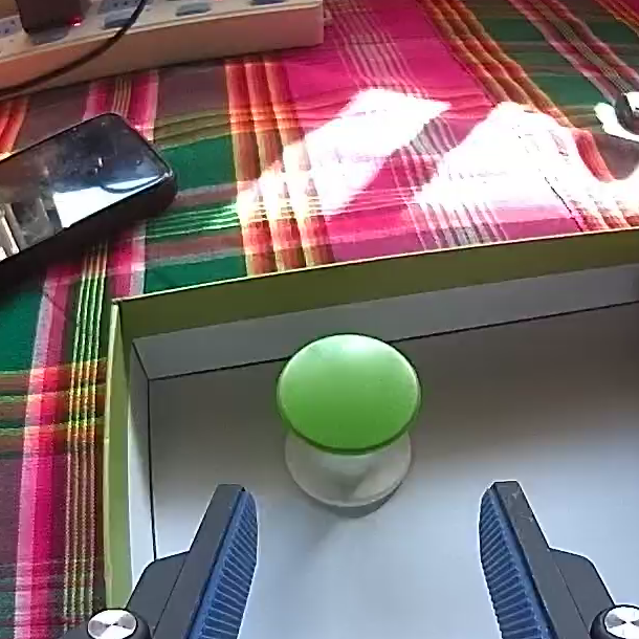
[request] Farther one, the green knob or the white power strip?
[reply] The white power strip.
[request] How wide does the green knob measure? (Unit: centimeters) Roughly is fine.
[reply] 3 centimeters.
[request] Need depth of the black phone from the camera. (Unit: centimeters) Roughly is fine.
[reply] 23 centimeters.
